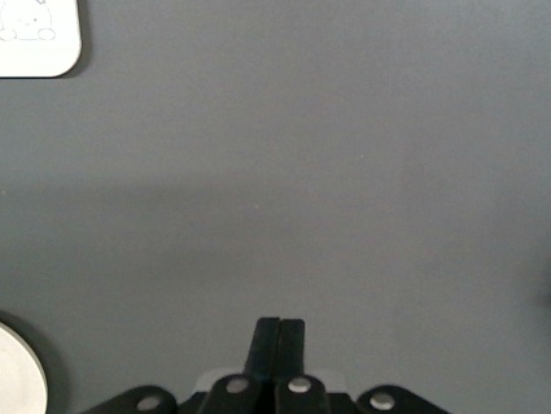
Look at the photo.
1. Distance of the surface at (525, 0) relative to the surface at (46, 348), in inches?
25.9 in.
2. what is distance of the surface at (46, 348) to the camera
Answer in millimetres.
627 mm.
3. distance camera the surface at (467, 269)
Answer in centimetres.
54.8 cm.
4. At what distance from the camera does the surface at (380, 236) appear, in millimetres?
546 mm.
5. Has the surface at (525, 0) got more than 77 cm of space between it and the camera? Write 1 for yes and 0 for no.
0
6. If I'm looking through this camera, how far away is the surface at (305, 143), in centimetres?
52.2 cm.
